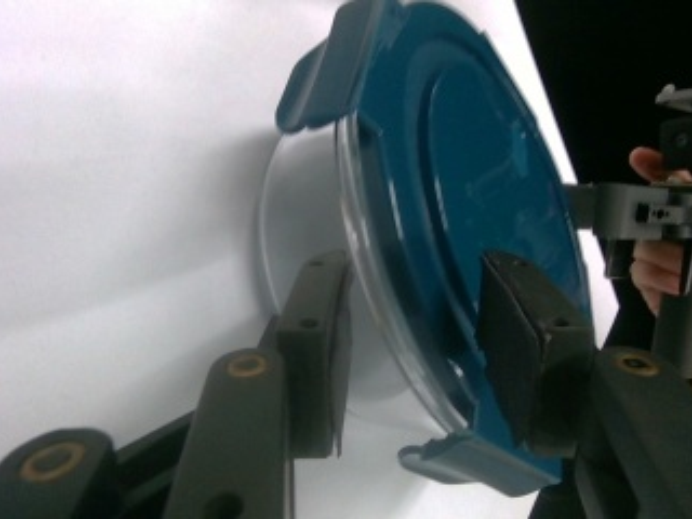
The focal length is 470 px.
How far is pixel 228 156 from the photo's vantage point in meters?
0.159

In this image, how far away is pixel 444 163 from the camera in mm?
128

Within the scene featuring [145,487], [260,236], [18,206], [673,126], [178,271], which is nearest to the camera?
[145,487]

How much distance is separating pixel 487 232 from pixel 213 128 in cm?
9.5

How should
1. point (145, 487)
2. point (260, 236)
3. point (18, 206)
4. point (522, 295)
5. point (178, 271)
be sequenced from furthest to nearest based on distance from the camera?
point (260, 236) > point (178, 271) > point (18, 206) > point (522, 295) > point (145, 487)

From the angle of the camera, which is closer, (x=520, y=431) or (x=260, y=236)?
(x=520, y=431)

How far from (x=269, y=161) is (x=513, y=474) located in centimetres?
12.7

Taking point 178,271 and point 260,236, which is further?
point 260,236

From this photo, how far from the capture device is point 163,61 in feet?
0.486

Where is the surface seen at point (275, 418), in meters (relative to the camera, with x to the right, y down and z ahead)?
(-0.009, 0.019, 0.058)

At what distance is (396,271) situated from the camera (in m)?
0.094

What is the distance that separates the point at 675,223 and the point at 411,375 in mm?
175

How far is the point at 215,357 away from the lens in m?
0.139

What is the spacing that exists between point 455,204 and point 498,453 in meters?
0.063

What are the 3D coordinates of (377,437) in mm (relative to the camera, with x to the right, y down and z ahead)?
(12, 70, 184)

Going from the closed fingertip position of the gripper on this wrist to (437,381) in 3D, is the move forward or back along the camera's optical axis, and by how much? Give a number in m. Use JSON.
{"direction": "back", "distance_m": 0.020}

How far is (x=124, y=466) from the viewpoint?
0.199ft

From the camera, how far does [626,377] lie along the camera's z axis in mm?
63

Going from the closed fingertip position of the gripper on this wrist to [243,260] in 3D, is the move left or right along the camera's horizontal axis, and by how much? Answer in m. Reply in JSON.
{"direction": "left", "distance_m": 0.048}

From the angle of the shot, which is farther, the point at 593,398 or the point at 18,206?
the point at 18,206

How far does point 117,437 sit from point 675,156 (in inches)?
11.87

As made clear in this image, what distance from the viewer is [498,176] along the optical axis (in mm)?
165

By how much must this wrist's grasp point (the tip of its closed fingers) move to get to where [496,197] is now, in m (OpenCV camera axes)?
(0.037, -0.029, 0.048)

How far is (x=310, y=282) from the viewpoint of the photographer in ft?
0.289

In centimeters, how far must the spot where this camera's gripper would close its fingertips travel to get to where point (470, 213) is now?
3.7

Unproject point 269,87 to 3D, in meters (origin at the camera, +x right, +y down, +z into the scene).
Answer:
(-0.029, -0.066, 0.181)

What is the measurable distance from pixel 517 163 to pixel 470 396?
0.116 meters
